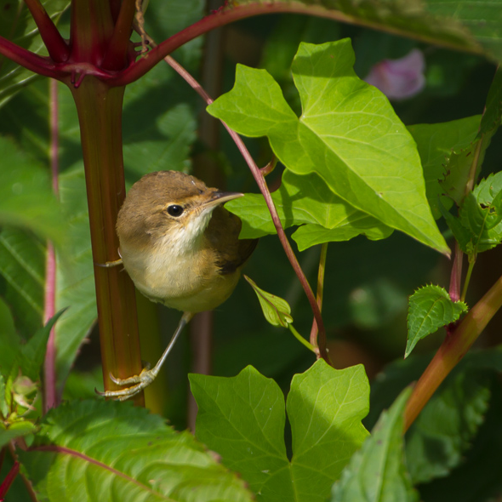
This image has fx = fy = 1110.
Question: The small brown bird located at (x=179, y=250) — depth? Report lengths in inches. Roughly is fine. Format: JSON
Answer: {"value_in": 13}

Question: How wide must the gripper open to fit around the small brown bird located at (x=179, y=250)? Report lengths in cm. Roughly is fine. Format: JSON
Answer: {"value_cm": 4}

